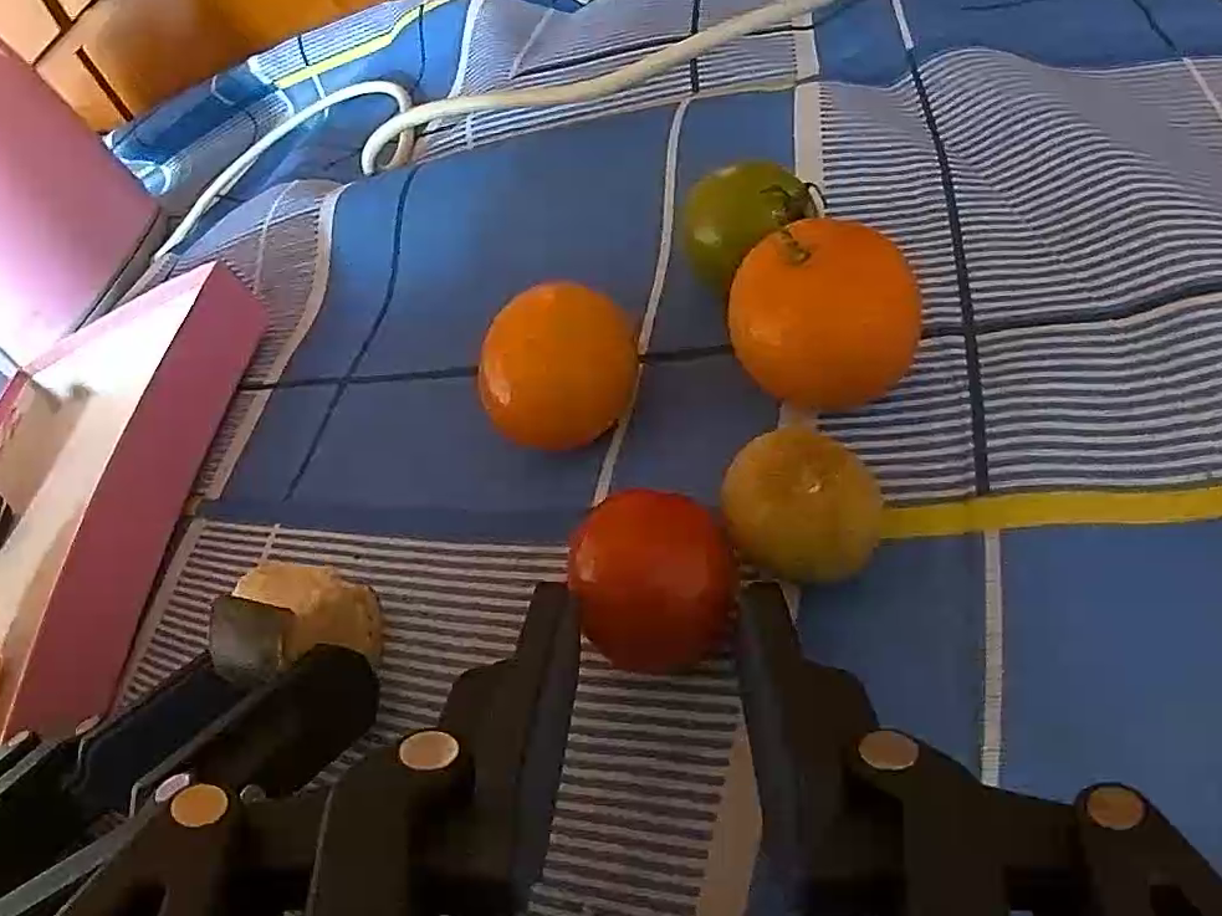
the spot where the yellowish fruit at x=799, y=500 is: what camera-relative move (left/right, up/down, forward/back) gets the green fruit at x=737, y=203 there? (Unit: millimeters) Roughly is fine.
5 right, 60 down, 48 back
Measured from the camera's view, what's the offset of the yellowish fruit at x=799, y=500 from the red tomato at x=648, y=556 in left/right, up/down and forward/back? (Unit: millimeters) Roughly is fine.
24 right, 8 up, 2 forward
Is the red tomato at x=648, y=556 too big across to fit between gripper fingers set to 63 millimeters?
No
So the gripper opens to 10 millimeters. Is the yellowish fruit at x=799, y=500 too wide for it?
Yes
